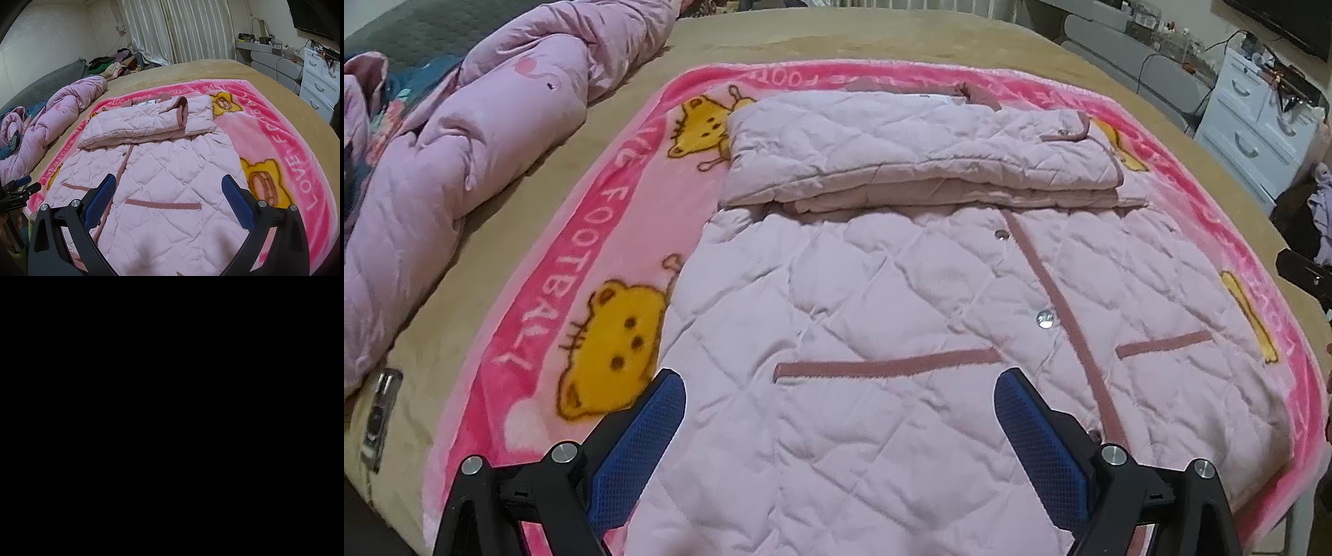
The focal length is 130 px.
Prompt: How far away from the viewer does the pale pink quilted jacket near (170,170) sit in centimeters? Reply in plain English.
Response: Maybe 27.1 cm.

Prompt: The spot at pixel (256,159) and the spot at pixel (179,43): which of them is farther from the lens? Reply in plain English.
Response: The spot at pixel (179,43) is further.

Prompt: So which is further, the spot at pixel (183,183) or the spot at pixel (96,182)? Reply in plain English.
Response: The spot at pixel (96,182) is further away.

Prompt: Range to the spot at pixel (121,171) in centimeters? Reply in plain English.
Response: It's about 29.6 cm away.

Prompt: the spot at pixel (189,150) or the spot at pixel (223,68) nearer to camera
Reply in plain English.
Response: The spot at pixel (189,150) sits closer.

Prompt: Estimate the real-world distance between the spot at pixel (121,171) and the pale pink quilted jacket near (170,170). Answer in centimeters. Reply in plain English.
Response: About 12.0 cm apart.

Prompt: Roughly how far is the spot at pixel (179,43) from the spot at pixel (223,68) in the actual scene in centimeters? Reply in plain English.
Response: Close to 169.7 cm.

